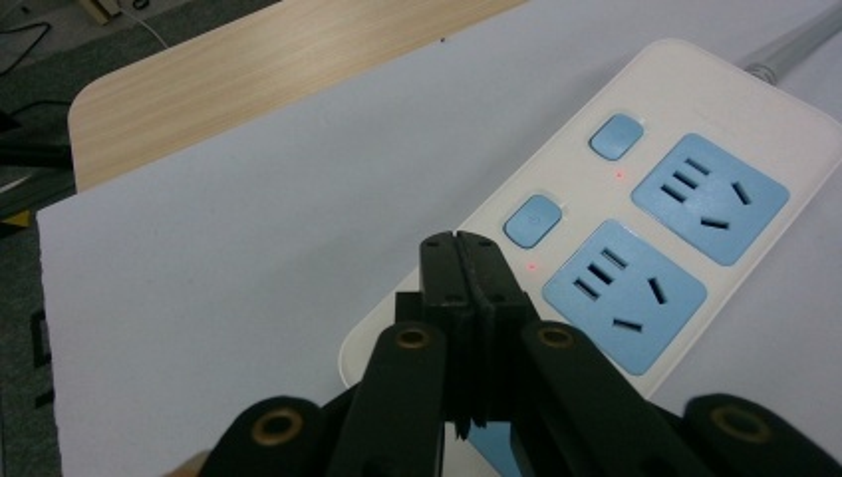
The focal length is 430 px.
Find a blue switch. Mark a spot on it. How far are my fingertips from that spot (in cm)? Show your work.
Where the fingertips would meet: pixel (457, 267), depth ≈ 11.4 cm
Blue switch: pixel (533, 219), depth ≈ 13.3 cm
Forward = object depth − fingertip depth = 13.3 − 11.4 = 1.9 cm
Right of the fingertips ≈ 2.5 cm
Down from the fingertips ≈ -1.3 cm
Straight-line distance = √(forward² + right² + down²) = √(1.9² + 2.5² + (-1.3)²) = 3.4 cm
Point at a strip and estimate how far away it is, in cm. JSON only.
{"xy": [686, 128], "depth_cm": 13.9}
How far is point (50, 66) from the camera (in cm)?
128.7
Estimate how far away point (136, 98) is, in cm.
24.3
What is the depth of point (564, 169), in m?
0.138
